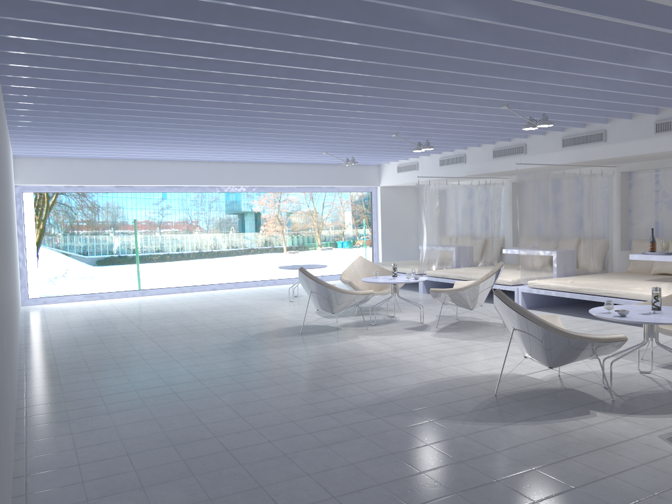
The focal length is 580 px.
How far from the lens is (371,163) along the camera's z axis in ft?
41.2

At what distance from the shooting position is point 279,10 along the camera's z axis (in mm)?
3264

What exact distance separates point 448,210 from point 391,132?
242cm

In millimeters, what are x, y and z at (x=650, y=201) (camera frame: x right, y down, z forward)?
(4594, -744, 8514)

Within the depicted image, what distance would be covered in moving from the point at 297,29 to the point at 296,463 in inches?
103

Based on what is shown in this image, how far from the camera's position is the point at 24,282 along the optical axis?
380 inches

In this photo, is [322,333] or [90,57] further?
[322,333]

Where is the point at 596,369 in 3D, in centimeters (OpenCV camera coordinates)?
(213, 96, 474)

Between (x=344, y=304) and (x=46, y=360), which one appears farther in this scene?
(x=344, y=304)

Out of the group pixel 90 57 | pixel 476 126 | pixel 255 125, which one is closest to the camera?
pixel 90 57

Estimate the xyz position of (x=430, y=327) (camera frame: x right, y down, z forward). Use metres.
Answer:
(1.10, 0.88, 6.80)

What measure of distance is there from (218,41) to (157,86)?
140 centimetres

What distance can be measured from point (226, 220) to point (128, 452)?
9909mm

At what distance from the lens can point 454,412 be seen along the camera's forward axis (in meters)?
3.80

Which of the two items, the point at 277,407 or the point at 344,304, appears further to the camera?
the point at 344,304

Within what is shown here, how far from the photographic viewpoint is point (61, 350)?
606 centimetres

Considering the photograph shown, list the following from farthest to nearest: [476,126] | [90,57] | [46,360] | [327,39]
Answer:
[476,126], [46,360], [90,57], [327,39]

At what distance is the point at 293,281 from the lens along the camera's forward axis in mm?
11960

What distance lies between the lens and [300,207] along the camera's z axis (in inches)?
542

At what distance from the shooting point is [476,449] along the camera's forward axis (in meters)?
3.18

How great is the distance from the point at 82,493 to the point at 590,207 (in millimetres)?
7795

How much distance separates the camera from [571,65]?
487 centimetres

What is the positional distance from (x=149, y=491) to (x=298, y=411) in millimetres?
1296
